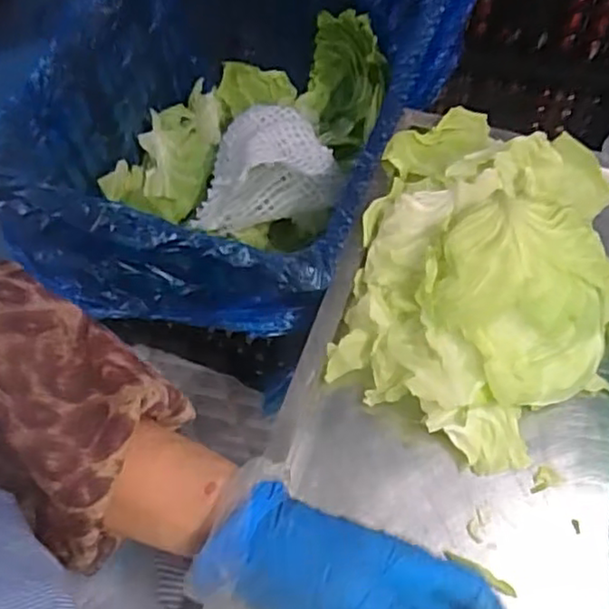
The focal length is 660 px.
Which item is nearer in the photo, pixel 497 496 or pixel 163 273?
pixel 497 496

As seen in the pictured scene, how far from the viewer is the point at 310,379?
19.94 inches

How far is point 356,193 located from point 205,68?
40.4 cm

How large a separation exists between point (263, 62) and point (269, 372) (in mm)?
442

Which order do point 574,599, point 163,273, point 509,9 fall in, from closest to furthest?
1. point 574,599
2. point 163,273
3. point 509,9

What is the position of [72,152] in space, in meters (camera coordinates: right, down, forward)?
(-0.236, -0.155, 0.695)

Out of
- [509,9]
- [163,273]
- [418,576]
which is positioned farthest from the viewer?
[509,9]

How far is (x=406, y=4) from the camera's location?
2.467 feet

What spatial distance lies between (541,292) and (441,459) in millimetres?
146

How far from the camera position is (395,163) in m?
0.61

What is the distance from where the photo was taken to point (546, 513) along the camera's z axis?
0.47 meters

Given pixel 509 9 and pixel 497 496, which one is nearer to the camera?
pixel 497 496

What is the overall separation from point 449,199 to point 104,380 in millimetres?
327

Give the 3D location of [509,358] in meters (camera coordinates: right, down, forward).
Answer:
(0.145, 0.038, 0.460)

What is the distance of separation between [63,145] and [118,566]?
452 mm

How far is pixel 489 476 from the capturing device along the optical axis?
0.49m

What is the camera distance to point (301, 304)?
1.861 feet

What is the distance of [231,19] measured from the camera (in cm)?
88.0

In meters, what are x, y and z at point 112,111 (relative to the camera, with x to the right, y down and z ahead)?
(-0.211, -0.213, 0.752)

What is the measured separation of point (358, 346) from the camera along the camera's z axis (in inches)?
20.41

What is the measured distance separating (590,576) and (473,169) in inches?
12.79

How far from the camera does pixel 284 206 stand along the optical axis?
29.77 inches

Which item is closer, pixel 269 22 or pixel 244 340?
pixel 244 340
